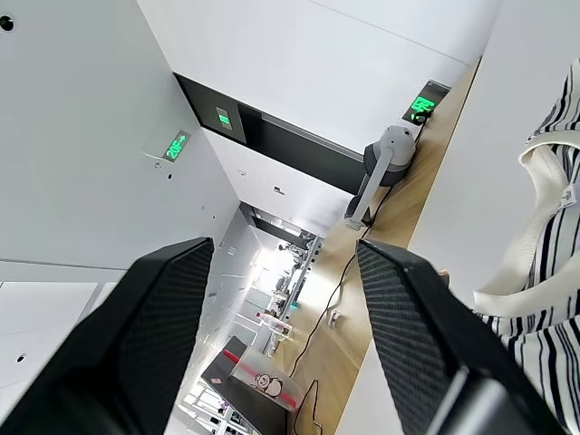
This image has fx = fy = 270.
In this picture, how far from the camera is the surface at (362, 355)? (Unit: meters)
0.423m
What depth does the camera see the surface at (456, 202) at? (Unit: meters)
0.353m
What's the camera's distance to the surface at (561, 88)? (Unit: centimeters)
25.5cm
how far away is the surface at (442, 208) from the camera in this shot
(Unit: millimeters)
382mm
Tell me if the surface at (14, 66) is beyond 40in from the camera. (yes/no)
Yes
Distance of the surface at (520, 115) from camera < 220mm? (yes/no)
No
